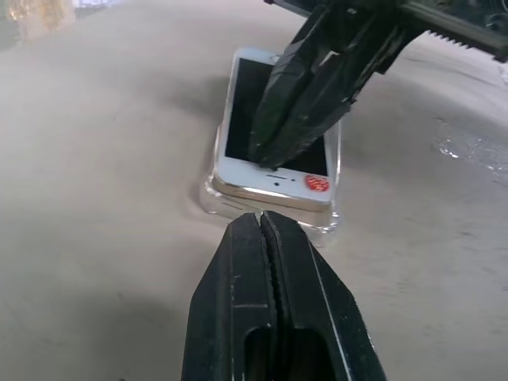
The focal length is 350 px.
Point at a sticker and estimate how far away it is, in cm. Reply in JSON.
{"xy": [317, 183], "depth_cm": 15.1}
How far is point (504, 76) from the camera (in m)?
0.328
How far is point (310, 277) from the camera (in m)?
0.067
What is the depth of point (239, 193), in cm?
14.6
